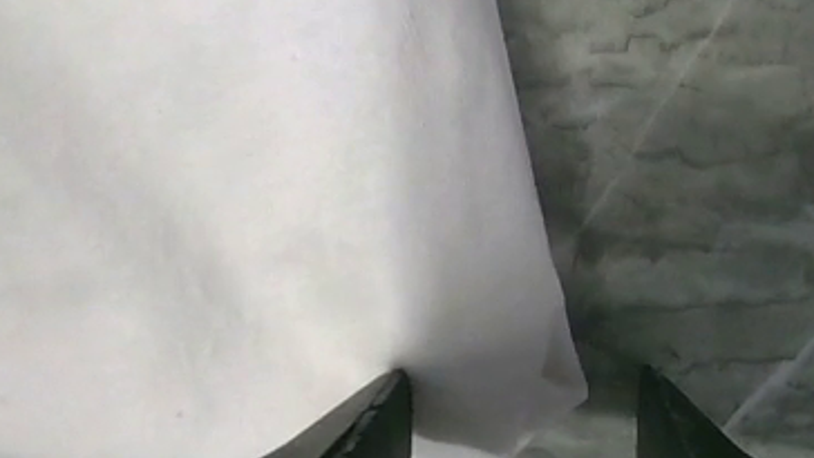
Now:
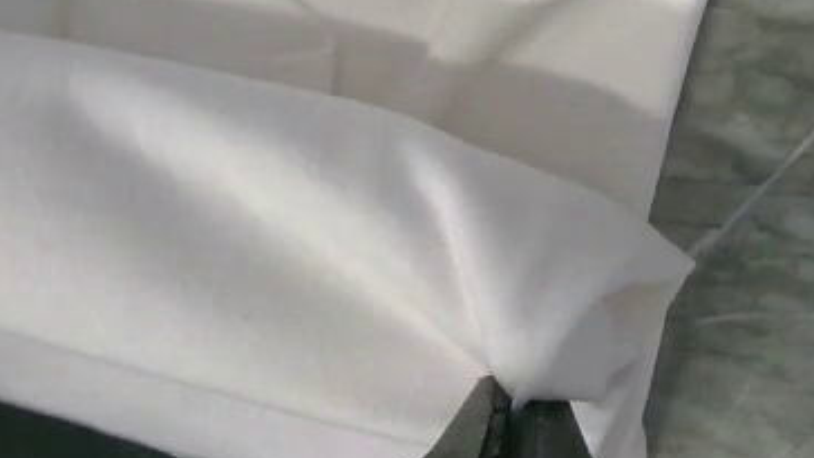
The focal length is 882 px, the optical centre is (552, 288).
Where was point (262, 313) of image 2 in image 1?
out of view
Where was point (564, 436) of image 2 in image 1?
on the gripper
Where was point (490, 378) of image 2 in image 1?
moved
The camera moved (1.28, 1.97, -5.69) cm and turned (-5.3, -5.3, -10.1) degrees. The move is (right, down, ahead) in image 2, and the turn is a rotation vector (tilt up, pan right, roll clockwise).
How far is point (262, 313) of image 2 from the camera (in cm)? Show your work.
Same point in image 1: out of view, so can't triangulate
Estimated depth ≈ 15.2 cm
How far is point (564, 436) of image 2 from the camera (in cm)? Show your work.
Same point in image 1: it moves with the camera, so can't triangulate
Estimated depth ≈ 11.3 cm
